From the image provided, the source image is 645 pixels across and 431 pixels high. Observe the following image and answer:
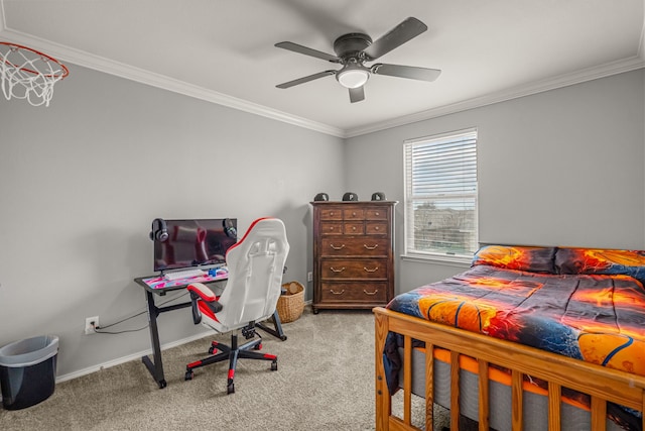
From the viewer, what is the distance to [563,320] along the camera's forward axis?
140 centimetres

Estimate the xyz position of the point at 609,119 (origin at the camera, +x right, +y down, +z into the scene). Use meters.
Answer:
(2.54, -0.85, 2.69)

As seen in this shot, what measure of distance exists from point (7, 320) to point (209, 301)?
140 centimetres

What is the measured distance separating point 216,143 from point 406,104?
2.22 meters

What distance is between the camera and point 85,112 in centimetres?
242

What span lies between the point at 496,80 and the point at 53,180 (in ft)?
12.8

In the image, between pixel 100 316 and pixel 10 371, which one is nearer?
pixel 10 371

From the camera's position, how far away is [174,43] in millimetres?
2256

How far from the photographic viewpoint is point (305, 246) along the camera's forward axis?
4.15m

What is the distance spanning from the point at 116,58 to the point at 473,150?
363 cm

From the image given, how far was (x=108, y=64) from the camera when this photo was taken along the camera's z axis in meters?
2.48

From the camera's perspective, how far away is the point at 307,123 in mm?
4180

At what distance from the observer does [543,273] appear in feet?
8.71

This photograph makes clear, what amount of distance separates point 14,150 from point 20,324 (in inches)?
48.3

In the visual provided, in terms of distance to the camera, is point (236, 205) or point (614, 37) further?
point (236, 205)

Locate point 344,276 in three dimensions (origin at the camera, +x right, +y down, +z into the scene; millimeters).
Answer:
(267, 744, 3734)

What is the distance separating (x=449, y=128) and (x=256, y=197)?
2.47 m

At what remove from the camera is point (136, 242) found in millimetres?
2670

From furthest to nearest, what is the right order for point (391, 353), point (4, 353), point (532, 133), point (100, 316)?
1. point (532, 133)
2. point (100, 316)
3. point (4, 353)
4. point (391, 353)

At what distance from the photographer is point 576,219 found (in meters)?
2.84

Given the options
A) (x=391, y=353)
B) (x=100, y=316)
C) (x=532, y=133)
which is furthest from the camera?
(x=532, y=133)

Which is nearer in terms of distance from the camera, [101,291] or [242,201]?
[101,291]

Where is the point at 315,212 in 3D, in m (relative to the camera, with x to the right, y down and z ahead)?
(-0.08, -0.04, 3.78)
